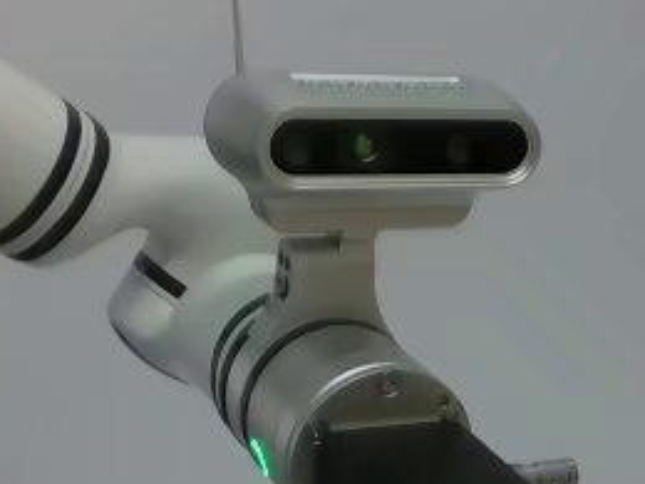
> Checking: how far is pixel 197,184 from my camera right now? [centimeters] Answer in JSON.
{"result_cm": 54.8}
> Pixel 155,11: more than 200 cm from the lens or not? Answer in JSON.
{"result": false}
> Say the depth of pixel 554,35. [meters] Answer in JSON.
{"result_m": 0.901}
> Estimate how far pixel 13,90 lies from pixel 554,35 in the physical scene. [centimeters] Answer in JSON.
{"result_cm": 46.0}
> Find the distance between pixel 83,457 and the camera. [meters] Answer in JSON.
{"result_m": 0.847}
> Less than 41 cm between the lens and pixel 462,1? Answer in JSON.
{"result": false}
